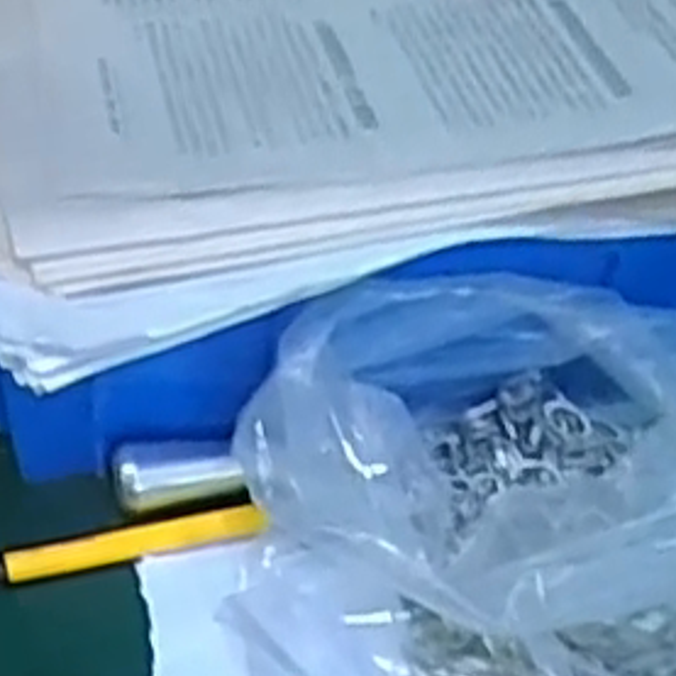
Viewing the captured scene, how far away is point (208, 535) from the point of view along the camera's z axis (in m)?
0.425

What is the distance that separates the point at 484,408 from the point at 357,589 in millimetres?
76

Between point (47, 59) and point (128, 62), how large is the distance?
33mm

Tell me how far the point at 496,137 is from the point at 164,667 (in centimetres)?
17.4

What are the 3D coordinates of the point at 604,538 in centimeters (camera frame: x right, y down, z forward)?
(6.6, 5.0, 34.3)

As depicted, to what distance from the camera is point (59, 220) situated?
36.8 cm

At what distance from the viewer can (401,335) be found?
0.401m

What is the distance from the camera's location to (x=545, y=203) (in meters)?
0.385

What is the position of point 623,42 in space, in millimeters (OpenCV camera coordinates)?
(84, -85, 420)

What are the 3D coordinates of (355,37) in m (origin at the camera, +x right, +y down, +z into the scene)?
(0.005, -0.091, 0.443)

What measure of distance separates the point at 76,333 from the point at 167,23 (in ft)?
0.435

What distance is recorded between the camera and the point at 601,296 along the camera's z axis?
1.405ft

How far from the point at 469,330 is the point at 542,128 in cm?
6.2

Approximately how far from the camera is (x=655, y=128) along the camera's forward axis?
1.277ft

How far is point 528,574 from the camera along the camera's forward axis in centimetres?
34.4

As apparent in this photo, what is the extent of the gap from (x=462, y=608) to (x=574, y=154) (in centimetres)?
12.9

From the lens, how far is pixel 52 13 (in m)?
0.453

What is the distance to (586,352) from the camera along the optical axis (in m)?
0.427
